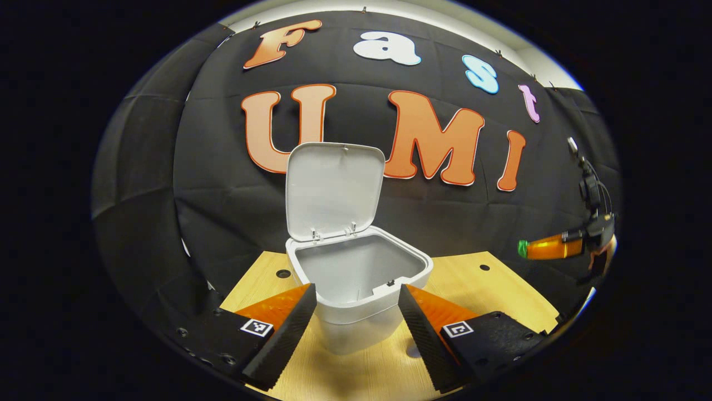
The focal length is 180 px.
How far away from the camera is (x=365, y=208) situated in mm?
409

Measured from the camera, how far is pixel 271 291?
1.595 ft

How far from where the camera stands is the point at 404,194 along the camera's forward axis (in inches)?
22.90

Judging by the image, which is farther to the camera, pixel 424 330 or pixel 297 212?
pixel 297 212

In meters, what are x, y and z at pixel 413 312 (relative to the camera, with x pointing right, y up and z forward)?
(0.041, -0.088, 0.101)

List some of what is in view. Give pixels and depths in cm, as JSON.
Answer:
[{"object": "open bin", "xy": [356, 278], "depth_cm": 48.1}, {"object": "table", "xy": [489, 280], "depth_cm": 49.9}]

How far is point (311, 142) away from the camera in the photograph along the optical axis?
280mm

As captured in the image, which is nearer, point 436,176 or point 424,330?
point 424,330

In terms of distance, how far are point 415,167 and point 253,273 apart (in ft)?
2.402

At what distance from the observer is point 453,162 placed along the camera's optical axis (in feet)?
1.784

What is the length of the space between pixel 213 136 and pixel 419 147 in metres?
0.732

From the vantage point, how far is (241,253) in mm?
634

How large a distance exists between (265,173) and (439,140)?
602mm

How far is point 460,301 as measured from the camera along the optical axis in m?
0.423

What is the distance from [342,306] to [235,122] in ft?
2.188

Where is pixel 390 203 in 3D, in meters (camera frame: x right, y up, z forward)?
(0.116, 0.004, 0.590)

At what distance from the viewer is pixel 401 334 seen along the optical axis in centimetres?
32.6

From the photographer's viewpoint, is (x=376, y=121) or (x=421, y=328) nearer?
(x=421, y=328)
